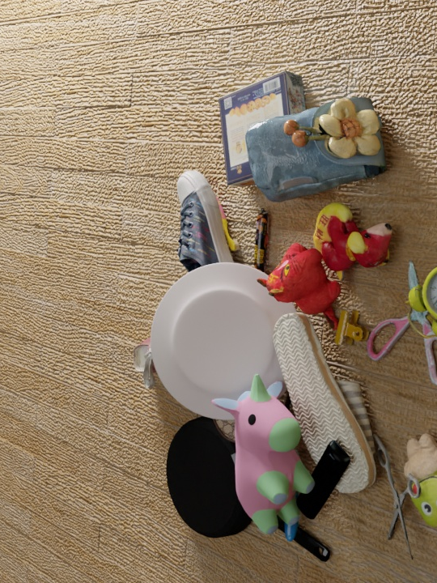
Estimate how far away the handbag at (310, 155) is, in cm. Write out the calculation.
Edge pixels: (248, 161), (380, 124)
Physical span parallel to the image plane: about 18.7 cm
Apparent span = sqrt((380 - 248)^2 + (161 - 124)^2) = 137 px
Focal length: about 740 px
Distance from the camera = focal length * physical span / apparent span = 740 * 18.7 / 137 = 101.0 cm
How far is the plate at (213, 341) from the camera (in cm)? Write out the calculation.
Edge pixels: (221, 262), (221, 420)
Physical span parallel to the image plane: about 24.2 cm
Apparent span = 420 - 262 = 158 px
Distance from the camera = focal length * physical span / apparent span = 740 * 24.2 / 158 = 113.3 cm
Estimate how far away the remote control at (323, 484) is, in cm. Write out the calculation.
Edge pixels: (343, 448), (302, 514)
Physical span parallel to the image plane: about 11.1 cm
Apparent span = sqrt((343 - 302)^2 + (514 - 448)^2) = 78 px
Distance from the camera = focal length * physical span / apparent span = 740 * 11.1 / 78 = 105.3 cm
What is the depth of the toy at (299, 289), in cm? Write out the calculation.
Edge pixels: (258, 279), (337, 320)
Physical span parallel to the image plane: about 12.8 cm
Apparent span = sqrt((337 - 258)^2 + (320 - 279)^2) = 89 px
Distance from the camera = focal length * physical span / apparent span = 740 * 12.8 / 89 = 106.4 cm
